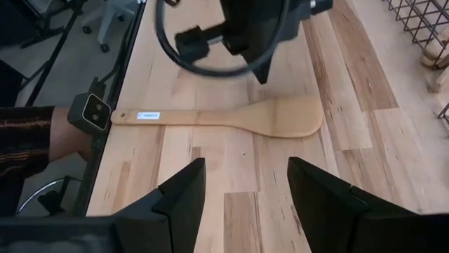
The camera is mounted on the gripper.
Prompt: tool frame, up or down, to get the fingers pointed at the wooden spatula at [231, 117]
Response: It's down.

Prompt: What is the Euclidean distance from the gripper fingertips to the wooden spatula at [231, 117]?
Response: About 210 mm straight-line.

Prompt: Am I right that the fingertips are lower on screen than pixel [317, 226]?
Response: No.

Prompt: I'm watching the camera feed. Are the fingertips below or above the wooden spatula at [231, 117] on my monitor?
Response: The fingertips appear below the wooden spatula at [231, 117] in the photo.

